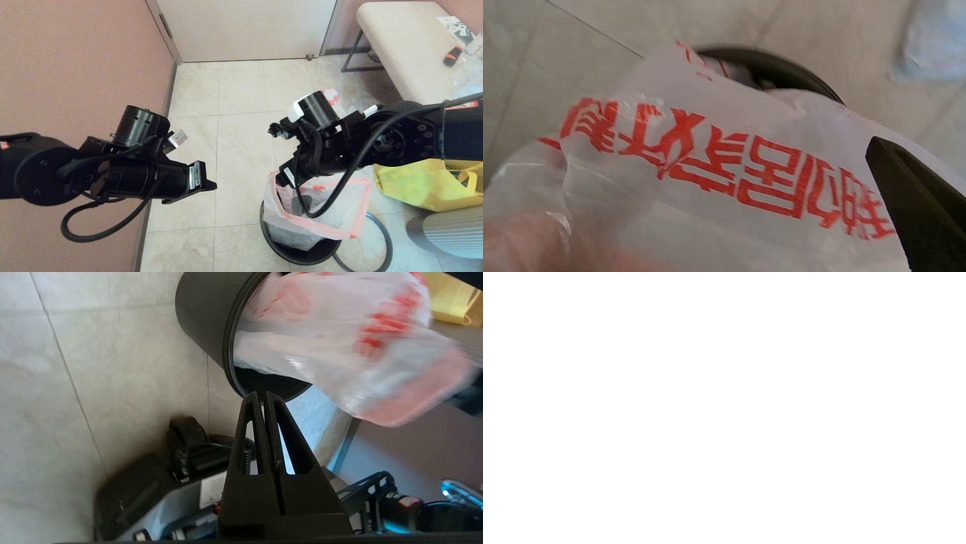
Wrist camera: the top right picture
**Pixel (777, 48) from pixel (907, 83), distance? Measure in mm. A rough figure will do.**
191 millimetres

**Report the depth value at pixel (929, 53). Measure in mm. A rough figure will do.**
495 millimetres

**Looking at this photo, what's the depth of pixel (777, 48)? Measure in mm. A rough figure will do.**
505 millimetres

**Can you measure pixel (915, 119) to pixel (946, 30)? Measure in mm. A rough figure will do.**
125 millimetres

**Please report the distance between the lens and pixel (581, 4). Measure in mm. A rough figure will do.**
503 millimetres

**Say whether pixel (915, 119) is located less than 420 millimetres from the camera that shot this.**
no

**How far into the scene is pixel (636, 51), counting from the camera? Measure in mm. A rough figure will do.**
516 millimetres

